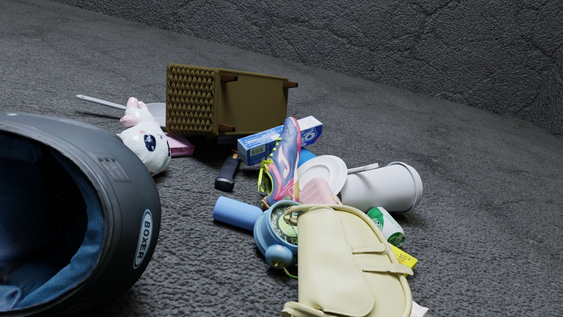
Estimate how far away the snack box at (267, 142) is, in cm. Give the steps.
Edges: (238, 154), (322, 126)
Actual span ≈ 22.5 cm
Apparent span = √((322 − 238)² + (154 − 126)²) = 89 px
Focal length ≈ 400 px
Depth = focal length × actual span / apparent span = 400 × 22.5 / 89 = 101.1 cm
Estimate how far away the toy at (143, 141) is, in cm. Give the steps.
Edges: (126, 106), (167, 167)
Actual span ≈ 16.2 cm
Apparent span = √((167 − 126)² + (167 − 106)²) = 73 px
Depth = focal length × actual span / apparent span = 400 × 16.2 / 73 = 88.8 cm
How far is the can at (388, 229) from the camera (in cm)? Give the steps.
Edges: (373, 207), (402, 243)
Actual span ≈ 10.2 cm
Apparent span = √((402 − 373)² + (243 − 207)²) = 46 px
Depth = focal length × actual span / apparent span = 400 × 10.2 / 46 = 88.7 cm
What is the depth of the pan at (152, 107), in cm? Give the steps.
Edges: (75, 95), (165, 129)
Actual span ≈ 27.3 cm
Apparent span = √((165 − 75)² + (129 − 95)²) = 96 px
Depth = focal length × actual span / apparent span = 400 × 27.3 / 96 = 113.8 cm
